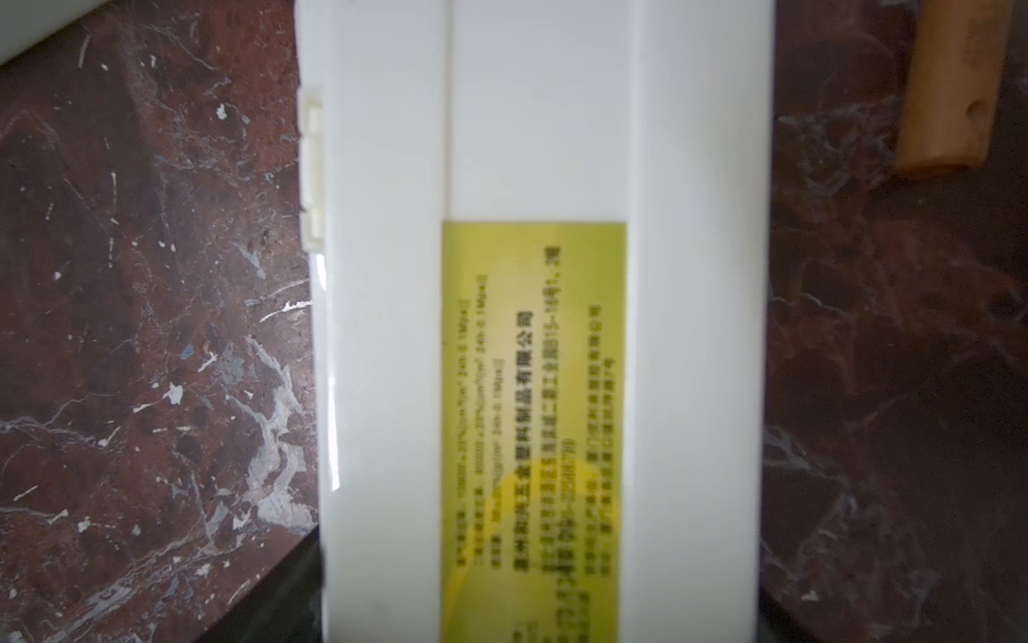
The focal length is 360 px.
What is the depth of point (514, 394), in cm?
5.5
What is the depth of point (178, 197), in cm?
17.2
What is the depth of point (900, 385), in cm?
14.7
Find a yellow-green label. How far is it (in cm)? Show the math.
Pixel: (533, 279)
Endpoints: (442, 432), (621, 433)
Apparent span = sqrt((621 - 442)^2 + (433 - 432)^2) = 179 px
Real span: about 2.7 cm
Distance = focal length * real span / apparent span = 360 * 2.7 / 179 = 5.4 cm
